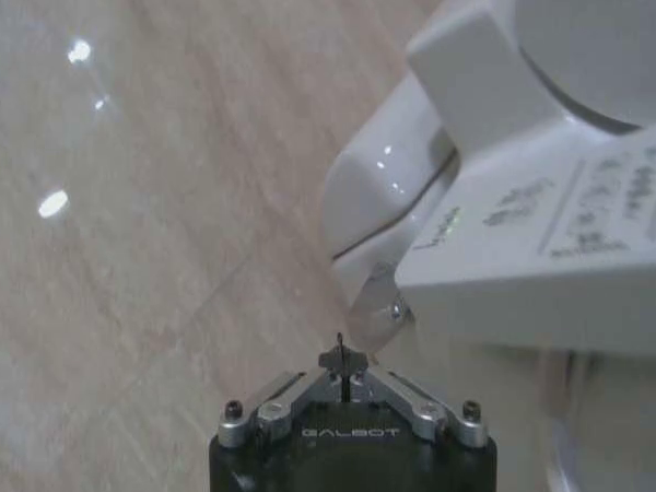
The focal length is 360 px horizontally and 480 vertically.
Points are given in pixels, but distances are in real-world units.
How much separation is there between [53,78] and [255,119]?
0.648ft

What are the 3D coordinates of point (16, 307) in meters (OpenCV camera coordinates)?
(-0.259, 0.039, 0.295)

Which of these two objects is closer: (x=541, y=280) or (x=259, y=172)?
(x=541, y=280)

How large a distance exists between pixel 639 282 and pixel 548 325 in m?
0.03

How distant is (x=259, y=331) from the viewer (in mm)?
355

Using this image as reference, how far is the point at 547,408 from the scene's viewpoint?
0.22m

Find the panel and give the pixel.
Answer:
[543, 246]

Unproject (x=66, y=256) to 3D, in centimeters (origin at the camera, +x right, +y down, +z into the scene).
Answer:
(-23.4, 0.7, 31.6)

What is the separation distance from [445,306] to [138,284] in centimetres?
28.0

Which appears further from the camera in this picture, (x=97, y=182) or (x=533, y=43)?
(x=97, y=182)

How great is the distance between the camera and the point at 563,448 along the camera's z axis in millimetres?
211

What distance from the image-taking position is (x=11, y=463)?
0.27m

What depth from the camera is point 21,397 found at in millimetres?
282

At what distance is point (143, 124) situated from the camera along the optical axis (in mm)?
369

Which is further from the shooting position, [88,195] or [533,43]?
[88,195]

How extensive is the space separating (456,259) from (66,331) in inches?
12.52

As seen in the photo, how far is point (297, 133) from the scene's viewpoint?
42.8 cm

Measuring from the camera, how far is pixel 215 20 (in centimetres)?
43.0
